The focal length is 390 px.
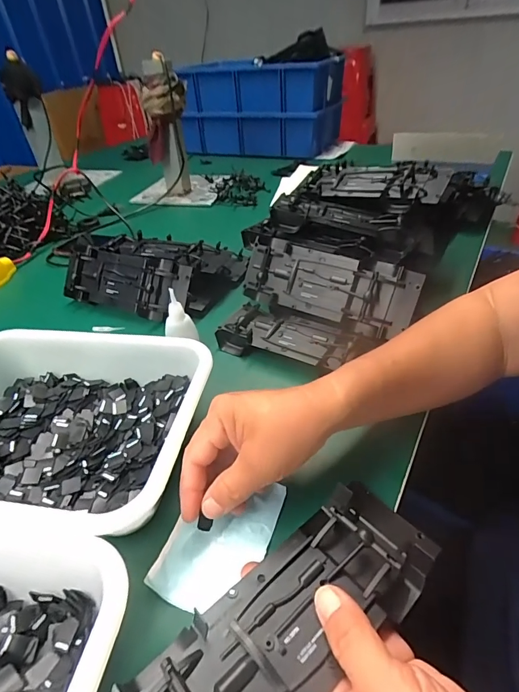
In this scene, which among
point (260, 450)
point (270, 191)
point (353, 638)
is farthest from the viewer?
point (270, 191)

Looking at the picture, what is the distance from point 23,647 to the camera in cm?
22.8

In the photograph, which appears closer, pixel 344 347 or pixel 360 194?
pixel 344 347

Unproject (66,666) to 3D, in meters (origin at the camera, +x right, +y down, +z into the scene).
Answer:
(-0.108, 0.180, 0.220)

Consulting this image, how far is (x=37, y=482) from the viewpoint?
32.0 centimetres

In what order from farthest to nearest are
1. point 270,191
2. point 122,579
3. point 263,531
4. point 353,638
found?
1. point 270,191
2. point 263,531
3. point 122,579
4. point 353,638

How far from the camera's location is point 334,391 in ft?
0.886

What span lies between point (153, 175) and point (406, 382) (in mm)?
1042

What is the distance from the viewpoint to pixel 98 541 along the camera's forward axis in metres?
0.227

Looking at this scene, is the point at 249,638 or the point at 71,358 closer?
the point at 249,638

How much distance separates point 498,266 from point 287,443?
1538 mm

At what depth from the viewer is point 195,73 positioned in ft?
3.483

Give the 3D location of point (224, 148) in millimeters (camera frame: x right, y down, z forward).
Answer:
(-105, -592, 1170)

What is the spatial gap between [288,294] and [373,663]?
342 millimetres

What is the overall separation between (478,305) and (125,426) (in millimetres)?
323

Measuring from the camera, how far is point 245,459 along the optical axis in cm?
25.3

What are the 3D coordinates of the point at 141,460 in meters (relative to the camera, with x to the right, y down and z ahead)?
(-0.097, 0.094, 0.321)

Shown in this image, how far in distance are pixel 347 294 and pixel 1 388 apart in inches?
14.55

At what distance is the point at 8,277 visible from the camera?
2.033 feet

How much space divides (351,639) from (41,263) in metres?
0.690

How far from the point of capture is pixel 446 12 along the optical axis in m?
1.883

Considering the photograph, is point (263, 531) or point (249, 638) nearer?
point (249, 638)

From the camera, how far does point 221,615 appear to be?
0.697ft
